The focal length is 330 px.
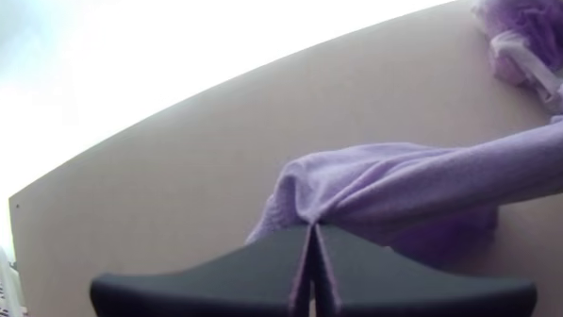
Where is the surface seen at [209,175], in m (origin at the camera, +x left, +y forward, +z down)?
(0.092, 0.410, 0.023)

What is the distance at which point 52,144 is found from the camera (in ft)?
1.78

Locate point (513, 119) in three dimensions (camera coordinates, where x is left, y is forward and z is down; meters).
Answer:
(-0.384, 0.439, -0.062)

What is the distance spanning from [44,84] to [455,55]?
0.74m

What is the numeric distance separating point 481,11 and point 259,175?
0.52m

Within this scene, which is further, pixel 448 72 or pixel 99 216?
pixel 448 72

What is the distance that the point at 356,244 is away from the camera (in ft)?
0.25

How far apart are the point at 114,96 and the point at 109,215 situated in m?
0.27

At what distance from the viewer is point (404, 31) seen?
1.765 ft

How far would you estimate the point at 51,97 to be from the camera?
0.48m

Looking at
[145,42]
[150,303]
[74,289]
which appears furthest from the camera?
[145,42]

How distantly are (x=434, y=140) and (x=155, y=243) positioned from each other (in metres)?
0.40

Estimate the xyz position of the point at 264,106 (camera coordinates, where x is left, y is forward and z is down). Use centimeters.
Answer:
(2.5, 46.1, -7.5)

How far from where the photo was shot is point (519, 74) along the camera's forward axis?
453 mm

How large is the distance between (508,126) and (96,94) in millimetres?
727

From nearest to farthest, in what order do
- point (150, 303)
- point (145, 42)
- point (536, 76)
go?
point (150, 303) → point (536, 76) → point (145, 42)

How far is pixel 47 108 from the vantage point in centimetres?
49.2

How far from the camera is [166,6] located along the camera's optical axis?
0.49 meters

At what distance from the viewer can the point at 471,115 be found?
44.4cm

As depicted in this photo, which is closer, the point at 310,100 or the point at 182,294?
the point at 182,294

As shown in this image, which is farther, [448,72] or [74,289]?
[448,72]

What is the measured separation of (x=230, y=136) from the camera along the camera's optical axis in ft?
1.44

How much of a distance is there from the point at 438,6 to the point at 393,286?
714 millimetres
